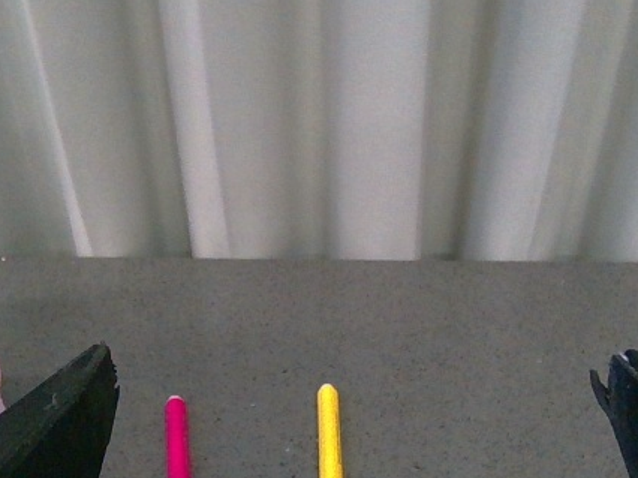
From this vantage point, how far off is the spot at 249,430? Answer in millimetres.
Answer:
448
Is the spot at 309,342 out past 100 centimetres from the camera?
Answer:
Nope
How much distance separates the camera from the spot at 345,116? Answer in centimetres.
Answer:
58.4
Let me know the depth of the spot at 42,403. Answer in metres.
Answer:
0.081
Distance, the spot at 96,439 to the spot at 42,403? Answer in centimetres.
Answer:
1.4
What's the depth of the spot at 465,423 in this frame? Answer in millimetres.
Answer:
456
